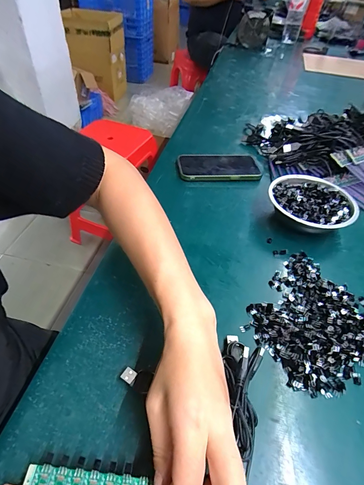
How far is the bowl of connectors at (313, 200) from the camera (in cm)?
44.7
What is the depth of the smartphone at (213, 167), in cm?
54.0
